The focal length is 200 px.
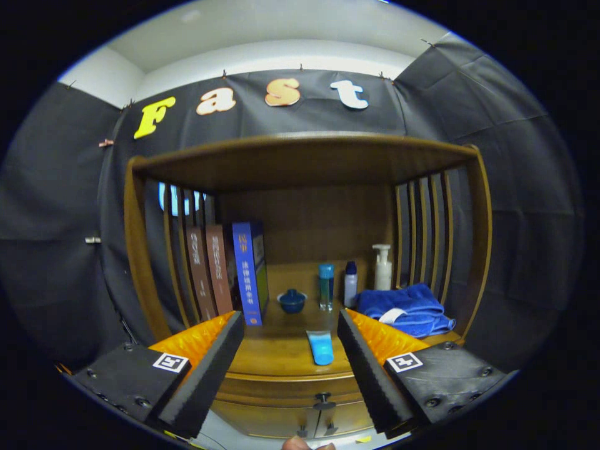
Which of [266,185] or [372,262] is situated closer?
[266,185]

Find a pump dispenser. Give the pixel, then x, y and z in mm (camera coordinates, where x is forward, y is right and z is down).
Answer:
(382,267), at (485, 213, 123)

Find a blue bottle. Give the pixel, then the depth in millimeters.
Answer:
[326, 285], 485 millimeters

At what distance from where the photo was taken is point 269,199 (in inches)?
22.59

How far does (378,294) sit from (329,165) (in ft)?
1.022

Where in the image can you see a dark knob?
(323,398)

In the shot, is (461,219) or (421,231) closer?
(421,231)

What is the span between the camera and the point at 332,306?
0.493 metres

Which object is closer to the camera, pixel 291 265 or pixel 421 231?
pixel 421 231

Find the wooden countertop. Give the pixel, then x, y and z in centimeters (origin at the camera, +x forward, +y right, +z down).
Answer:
(274, 356), at (28.9, -4.4, 26.6)

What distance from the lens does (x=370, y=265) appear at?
577mm

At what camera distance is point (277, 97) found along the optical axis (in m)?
0.896

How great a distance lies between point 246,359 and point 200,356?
28.9 centimetres

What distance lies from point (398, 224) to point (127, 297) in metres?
1.427

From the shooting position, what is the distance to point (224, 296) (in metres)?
0.394

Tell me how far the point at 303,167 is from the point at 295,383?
411 mm

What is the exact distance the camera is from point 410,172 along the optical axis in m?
0.387

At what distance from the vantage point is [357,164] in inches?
13.24

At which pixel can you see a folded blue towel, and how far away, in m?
(404,309), 0.315 m

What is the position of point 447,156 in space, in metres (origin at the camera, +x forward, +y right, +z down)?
(0.247, 0.235, -0.128)

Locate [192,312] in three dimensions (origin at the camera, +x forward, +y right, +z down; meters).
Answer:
(0.371, -0.237, 0.220)

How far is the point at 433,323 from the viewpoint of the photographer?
277mm

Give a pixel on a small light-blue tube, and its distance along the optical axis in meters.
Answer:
(319, 347), 0.291 meters
